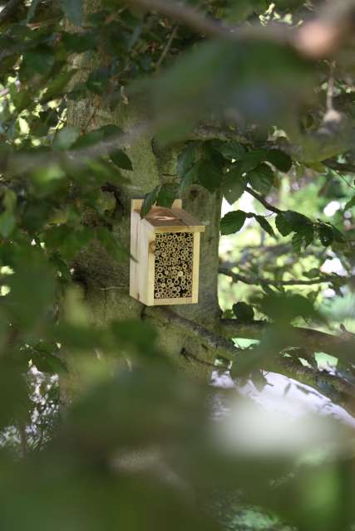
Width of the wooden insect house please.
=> Approximately 0.4 feet.
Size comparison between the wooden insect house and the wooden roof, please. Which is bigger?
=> The wooden insect house, in real size.
